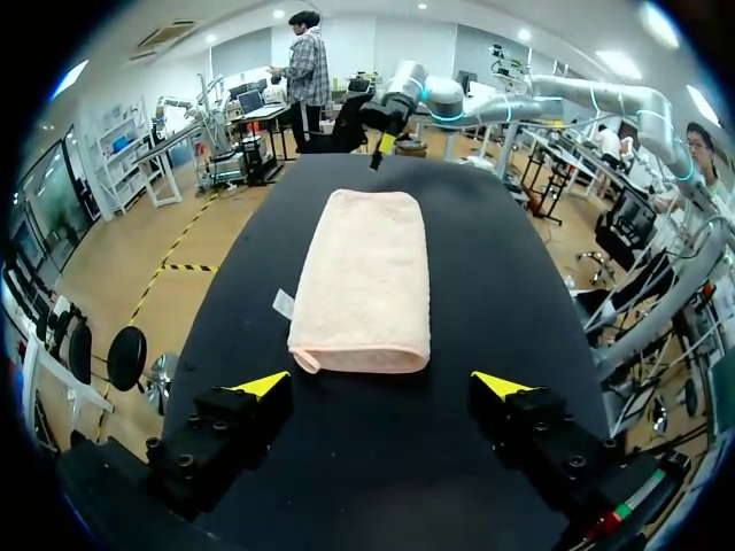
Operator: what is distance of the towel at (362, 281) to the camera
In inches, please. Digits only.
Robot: 12.6
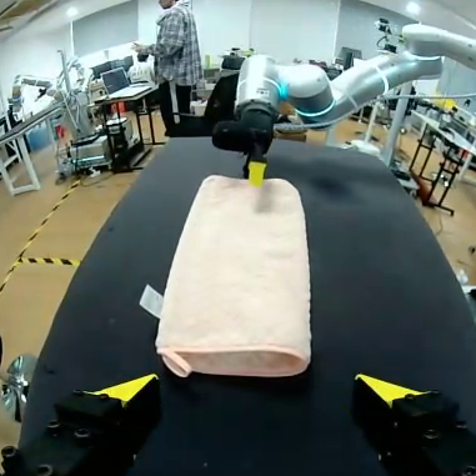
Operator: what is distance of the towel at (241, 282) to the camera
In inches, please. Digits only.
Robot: 12.4
